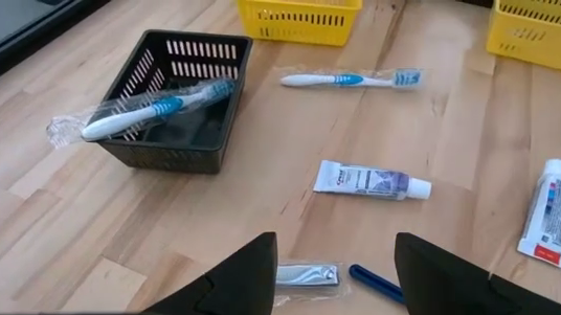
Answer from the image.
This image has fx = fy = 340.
**If the white toothpaste tube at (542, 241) were picked up and set down at the black basket at (177, 59), which way would it have moved across the image: left or right?**
Left.

**Hey, in this wrist-cam shot, is the black basket at (177, 59) down or up from the white toothpaste tube?**
Up.

**If the gripper travels 60 centimeters the way it's pointing, do its fingertips stop short of the point level with the black basket at (177, 59)? Answer yes or no.**
No.

